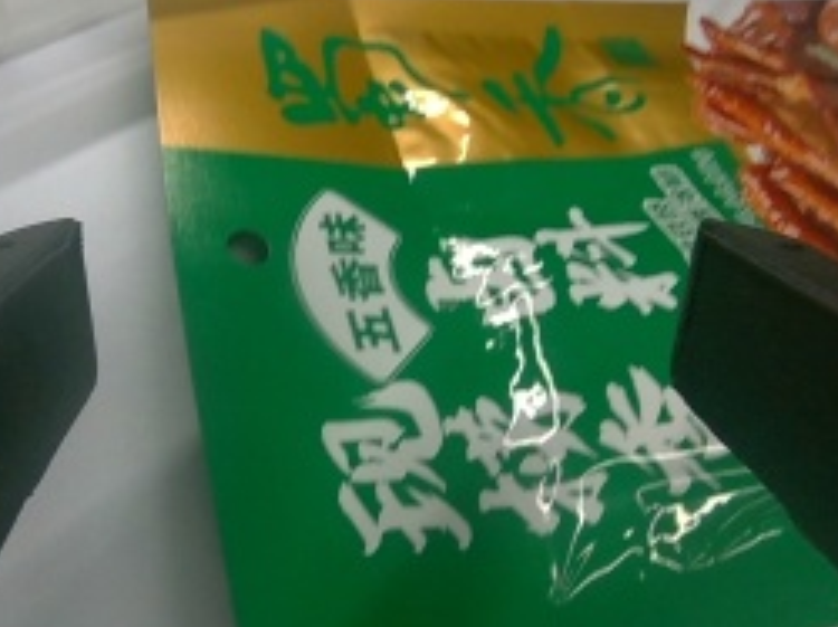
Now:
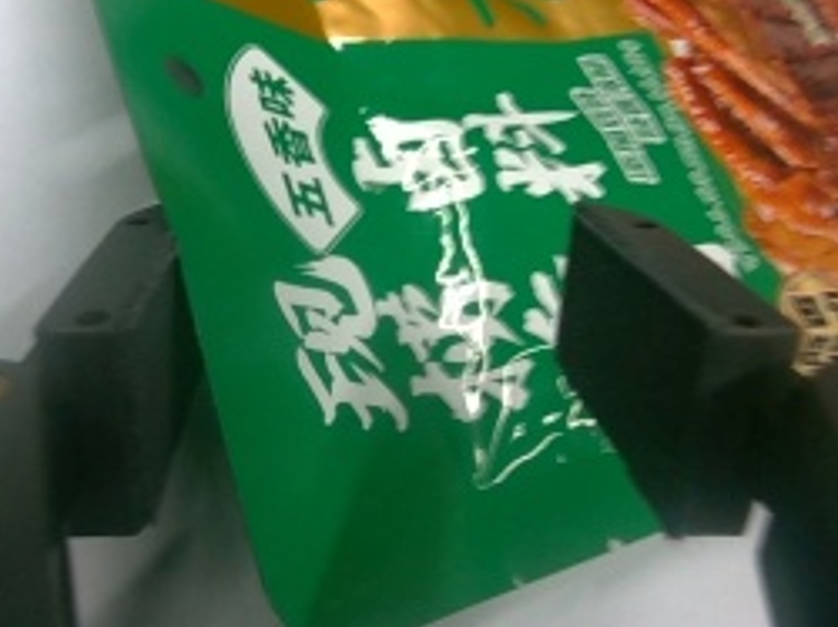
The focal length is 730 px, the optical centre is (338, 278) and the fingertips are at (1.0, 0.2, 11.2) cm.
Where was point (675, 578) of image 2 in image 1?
out of view
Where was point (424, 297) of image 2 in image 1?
[497, 409]
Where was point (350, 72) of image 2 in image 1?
[423, 197]
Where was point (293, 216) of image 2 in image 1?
[354, 351]
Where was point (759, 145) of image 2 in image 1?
out of view
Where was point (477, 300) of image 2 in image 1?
[550, 411]
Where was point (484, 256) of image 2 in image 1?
[557, 368]
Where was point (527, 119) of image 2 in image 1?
[599, 232]
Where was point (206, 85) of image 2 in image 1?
[270, 247]
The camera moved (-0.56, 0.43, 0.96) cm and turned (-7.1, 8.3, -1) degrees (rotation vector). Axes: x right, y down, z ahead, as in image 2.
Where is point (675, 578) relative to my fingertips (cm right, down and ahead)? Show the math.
Match in image 1: out of view, so can't triangulate
Depth ≈ 12.1 cm
Right of the camera = (x - centre x) · depth / focal length = (675 - 338) · 12.1 / 730 = 5.6 cm
Down from the camera = (y - centre y) · depth / focal length = (578 - 278) · 12.1 / 730 = 5.0 cm
Offset = (right, down, depth) - fingertips = (5.6, 5.0, 12.1) - (1.0, 0.2, 11.2) = (4.6, 4.8, 0.9) cm
Between the fingers? no
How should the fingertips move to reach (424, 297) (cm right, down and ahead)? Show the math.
Match in image 1: (497, 409)
Lens distortion: small
Corrected for the turn = (497, 409) rotated by (7.1, -8.3, 1) degrees = (386, 317)
Shift in x = 386 - 424 = -38 px
Pixels from centre = 386 - 338 = 48 px
Depth = (focal length · move right - pixels from centre · move ahead) / shift = (730 · (-0.56) - 48 · 0.96) / (-38) = (-408.8 - 46.08) / (-38) = -454.88 / (-38) = 12.0 cm
Right of the camera = (x - centre x) · depth / focal length = (424 - 338) · 12.0 / 730 = 1.4 cm
Down from the camera = (y - centre y) · depth / focal length = (297 - 278) · 12.0 / 730 = 0.3 cm
Offset = (right, down, depth) - fingertips = (1.4, 0.3, 12.0) - (1.0, 0.2, 11.2) = (0.4, 0.1, 0.8) cm
Between the fingers? maybe
